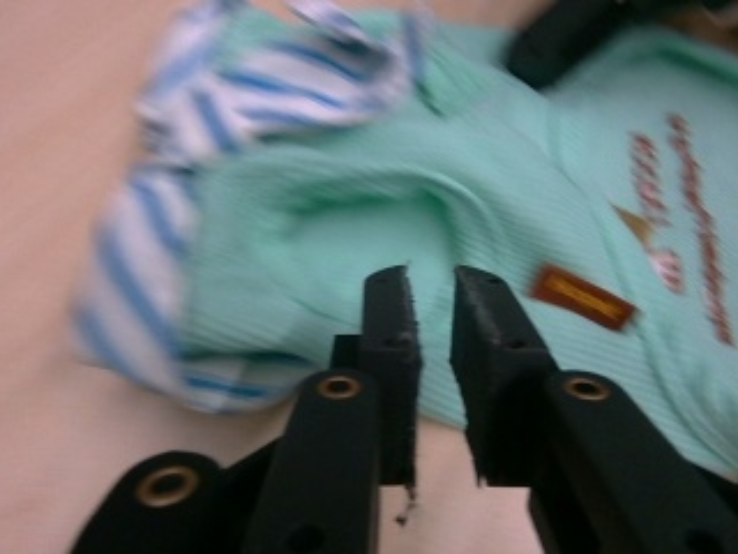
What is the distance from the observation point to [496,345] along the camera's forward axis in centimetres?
7.3

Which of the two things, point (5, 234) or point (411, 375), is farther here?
point (5, 234)

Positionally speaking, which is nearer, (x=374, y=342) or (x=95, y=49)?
(x=374, y=342)

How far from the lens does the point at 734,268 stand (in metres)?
0.17

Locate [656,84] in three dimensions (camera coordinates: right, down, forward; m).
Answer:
(0.120, -0.080, 0.203)

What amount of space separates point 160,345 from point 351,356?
1.75 inches

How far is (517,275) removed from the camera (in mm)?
137

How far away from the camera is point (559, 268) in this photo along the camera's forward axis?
132mm

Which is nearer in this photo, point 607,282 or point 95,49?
point 607,282

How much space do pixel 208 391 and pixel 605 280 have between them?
0.10 meters

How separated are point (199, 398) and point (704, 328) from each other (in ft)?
0.52

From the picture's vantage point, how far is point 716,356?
15.7cm

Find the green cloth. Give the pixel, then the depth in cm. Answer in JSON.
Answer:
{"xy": [545, 174], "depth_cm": 14.1}

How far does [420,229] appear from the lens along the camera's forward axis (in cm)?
13.7

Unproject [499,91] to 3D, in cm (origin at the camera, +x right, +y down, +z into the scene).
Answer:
(4.8, -6.8, 18.2)

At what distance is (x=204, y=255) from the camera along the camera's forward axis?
0.360 ft

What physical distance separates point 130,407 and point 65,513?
0.03m

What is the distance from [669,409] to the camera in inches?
5.16
